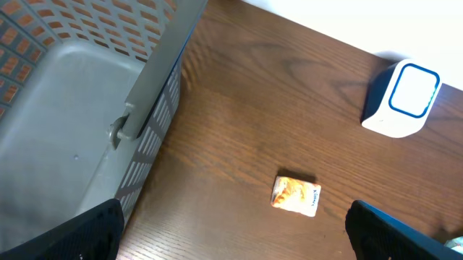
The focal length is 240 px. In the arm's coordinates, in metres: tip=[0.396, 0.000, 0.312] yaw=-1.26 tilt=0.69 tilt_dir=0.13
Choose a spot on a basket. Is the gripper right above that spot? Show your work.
Basket: pixel (90, 50)
Spot straight below the gripper: (205, 190)
Gap right in the picture ~ -0.209 m
Gap up in the picture ~ 0.237 m
Picture right, in the arm's axes = (cos(yaw), sin(yaw)) = (cos(-1.26), sin(-1.26)) = (0.306, -0.952)
Picture up, in the arm's axes = (-sin(yaw), cos(yaw)) = (0.952, 0.306)
Move = gap right * picture right + gap up * picture up = -0.209 * (0.306, -0.952) + 0.237 * (0.952, 0.306) = (0.162, 0.271) m
Goal = tip + move = (0.396, 0.000) + (0.162, 0.271) = (0.558, 0.271) m
Length of the move = sqrt(0.162**2 + 0.271**2) = 0.316 m
Lined up (within 0.02 m)? 0.316 >= 0.02, so no
